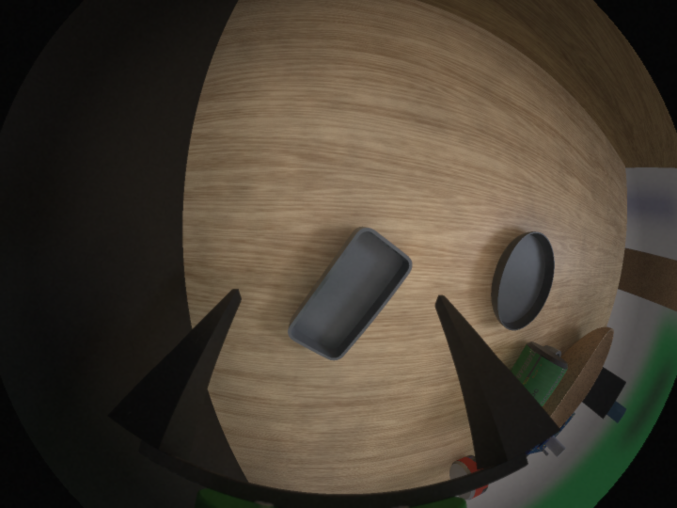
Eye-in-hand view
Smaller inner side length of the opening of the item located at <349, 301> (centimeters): 3.9
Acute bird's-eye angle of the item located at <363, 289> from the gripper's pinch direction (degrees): 56
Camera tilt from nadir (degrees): 11
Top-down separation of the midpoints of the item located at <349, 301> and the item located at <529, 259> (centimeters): 17.3
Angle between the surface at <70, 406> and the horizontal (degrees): 90
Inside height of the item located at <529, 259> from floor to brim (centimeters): 1.1
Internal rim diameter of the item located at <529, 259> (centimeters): 9.4
